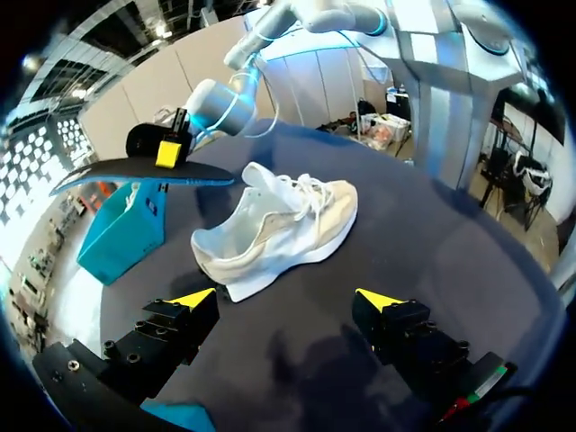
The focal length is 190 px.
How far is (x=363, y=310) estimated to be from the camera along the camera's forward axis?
9.8 centimetres

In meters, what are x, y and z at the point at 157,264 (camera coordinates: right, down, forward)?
(-0.323, 0.109, 0.388)

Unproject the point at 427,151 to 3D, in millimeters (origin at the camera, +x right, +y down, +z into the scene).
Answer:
(552, -270, 556)

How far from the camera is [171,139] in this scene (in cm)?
21.8

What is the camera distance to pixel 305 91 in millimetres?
2063

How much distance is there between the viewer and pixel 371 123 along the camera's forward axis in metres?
2.12

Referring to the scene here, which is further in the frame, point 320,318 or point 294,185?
point 294,185

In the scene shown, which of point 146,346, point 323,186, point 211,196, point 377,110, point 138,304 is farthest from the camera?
point 377,110

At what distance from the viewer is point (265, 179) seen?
217 millimetres

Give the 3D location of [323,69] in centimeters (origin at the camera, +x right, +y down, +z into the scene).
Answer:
(49.3, -200.5, 190.8)

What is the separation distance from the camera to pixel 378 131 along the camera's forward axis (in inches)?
74.30

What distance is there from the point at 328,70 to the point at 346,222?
8.667 feet

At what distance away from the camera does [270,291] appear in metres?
0.28

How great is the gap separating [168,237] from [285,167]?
1.258 feet

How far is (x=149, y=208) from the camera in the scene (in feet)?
1.44

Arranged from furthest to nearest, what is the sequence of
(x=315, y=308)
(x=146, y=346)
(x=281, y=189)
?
(x=315, y=308) > (x=281, y=189) > (x=146, y=346)

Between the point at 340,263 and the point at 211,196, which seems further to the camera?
the point at 211,196

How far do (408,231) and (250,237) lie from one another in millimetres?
273

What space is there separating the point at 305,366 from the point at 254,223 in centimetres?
22.9

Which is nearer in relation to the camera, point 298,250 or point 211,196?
point 298,250

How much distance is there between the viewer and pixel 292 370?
0.623 ft

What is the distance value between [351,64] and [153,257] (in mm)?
3164

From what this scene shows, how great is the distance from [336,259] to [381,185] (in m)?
0.21
